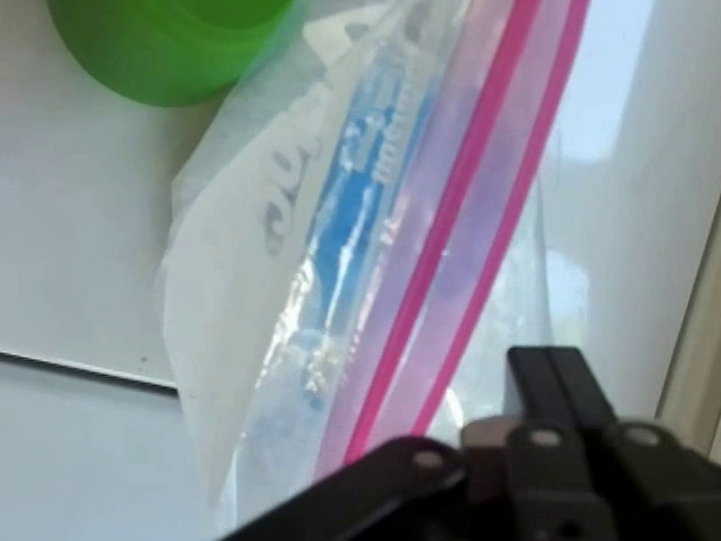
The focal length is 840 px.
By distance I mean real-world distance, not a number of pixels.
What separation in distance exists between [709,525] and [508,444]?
3.4cm

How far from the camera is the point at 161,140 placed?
31.2 cm

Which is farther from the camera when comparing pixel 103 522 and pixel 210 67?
pixel 103 522

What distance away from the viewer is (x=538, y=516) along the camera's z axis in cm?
9.7

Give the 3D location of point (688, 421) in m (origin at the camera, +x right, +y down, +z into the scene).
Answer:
(0.185, 0.085, 0.461)

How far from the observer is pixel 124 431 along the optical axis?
0.321 m

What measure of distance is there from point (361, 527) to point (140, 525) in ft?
0.823

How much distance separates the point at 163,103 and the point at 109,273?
65 mm

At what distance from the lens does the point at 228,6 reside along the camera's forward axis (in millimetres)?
230

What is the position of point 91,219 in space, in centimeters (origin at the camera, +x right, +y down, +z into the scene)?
(-9.7, -1.8, 30.6)

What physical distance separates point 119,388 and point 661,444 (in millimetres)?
240

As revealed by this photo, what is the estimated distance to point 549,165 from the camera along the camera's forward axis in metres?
0.402

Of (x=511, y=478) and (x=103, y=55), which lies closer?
(x=511, y=478)

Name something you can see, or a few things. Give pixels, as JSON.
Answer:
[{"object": "clear plastic bag", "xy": [492, 115]}]

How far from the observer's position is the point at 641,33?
418mm

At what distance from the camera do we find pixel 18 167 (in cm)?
29.3

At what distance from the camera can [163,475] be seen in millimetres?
330

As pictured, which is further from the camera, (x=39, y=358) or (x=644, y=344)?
(x=644, y=344)
